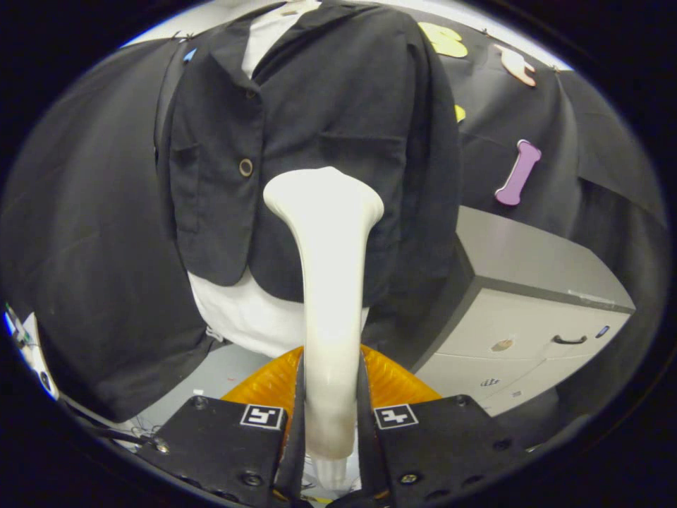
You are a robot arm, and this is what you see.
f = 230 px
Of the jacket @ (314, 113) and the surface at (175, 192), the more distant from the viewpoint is the surface at (175, 192).
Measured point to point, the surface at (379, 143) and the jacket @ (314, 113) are 8.5 centimeters apart.
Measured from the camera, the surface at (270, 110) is 21.3 centimeters away.
